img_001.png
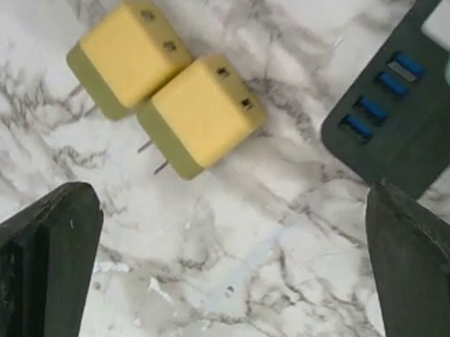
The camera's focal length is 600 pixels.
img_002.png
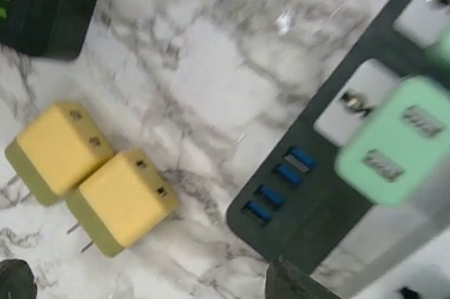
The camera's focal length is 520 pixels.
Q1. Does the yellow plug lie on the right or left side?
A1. left

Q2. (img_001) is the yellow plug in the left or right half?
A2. left

